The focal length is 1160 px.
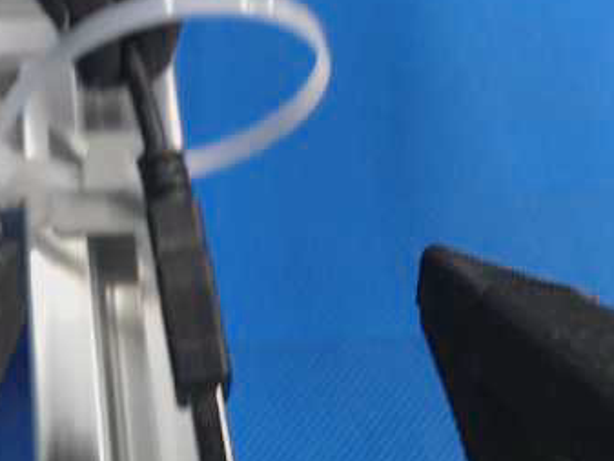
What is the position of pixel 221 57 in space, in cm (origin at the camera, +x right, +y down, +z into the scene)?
(-1.9, -3.8, 25.6)

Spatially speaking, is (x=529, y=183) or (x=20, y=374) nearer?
(x=20, y=374)

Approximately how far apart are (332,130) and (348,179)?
0.013m

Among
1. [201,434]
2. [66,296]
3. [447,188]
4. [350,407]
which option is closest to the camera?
[201,434]

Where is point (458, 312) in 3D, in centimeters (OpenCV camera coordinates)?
(1.8, 1.0, 14.0)

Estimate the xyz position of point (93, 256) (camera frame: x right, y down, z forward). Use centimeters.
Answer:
(-3.7, 0.4, 19.9)

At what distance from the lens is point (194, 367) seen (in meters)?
0.148

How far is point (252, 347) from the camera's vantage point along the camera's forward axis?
221mm

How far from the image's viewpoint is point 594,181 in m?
0.255

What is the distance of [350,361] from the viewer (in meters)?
0.224

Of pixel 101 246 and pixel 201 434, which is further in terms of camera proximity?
pixel 101 246

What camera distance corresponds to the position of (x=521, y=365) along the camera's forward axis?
4.64 inches

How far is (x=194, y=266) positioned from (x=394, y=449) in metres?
0.078

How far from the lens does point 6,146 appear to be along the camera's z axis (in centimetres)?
19.0

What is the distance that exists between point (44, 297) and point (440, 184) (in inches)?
3.69

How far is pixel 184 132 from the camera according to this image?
0.799ft

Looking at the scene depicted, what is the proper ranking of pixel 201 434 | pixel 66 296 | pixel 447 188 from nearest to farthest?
1. pixel 201 434
2. pixel 66 296
3. pixel 447 188

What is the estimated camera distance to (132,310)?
0.201 m

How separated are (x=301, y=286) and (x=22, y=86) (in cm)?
7.8

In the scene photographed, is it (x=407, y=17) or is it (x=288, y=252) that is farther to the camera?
(x=407, y=17)

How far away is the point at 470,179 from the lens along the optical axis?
25.0 centimetres

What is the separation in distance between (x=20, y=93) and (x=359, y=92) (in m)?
0.100
